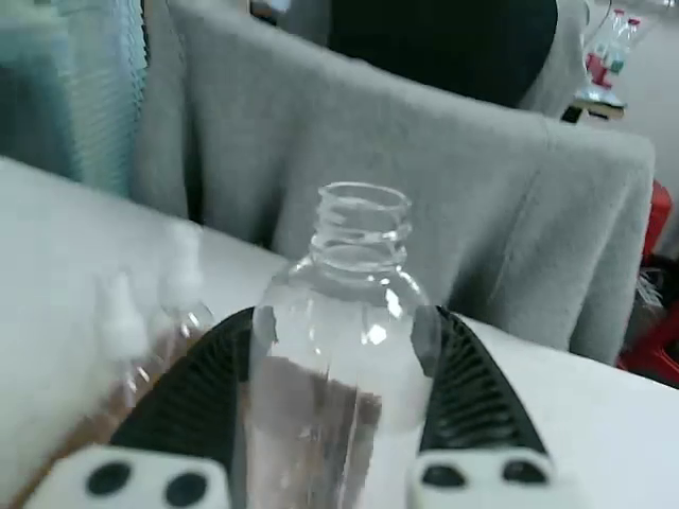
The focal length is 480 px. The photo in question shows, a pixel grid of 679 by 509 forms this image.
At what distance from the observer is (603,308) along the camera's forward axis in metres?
0.502

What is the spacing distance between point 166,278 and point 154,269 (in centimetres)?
1.6

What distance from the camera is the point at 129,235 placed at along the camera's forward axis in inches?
18.93

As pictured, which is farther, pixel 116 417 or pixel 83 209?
pixel 83 209

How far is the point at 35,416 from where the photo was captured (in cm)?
31.6

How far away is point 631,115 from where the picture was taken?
1.902 metres

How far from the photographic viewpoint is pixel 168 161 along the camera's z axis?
525 mm

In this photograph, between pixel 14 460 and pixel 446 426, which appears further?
pixel 14 460

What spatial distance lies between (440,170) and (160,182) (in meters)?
0.316

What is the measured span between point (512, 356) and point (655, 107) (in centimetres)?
189.8

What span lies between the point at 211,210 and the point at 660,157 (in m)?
2.049

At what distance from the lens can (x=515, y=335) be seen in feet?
1.597

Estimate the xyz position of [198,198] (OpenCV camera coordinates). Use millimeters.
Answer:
(-174, -65, 554)

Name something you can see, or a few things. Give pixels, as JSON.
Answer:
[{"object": "open bottle", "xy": [361, 244]}]

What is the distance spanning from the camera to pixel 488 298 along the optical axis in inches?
19.19

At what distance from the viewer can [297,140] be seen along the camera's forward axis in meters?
0.434

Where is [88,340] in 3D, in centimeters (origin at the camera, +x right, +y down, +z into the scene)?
(-20.0, 6.6, 37.0)
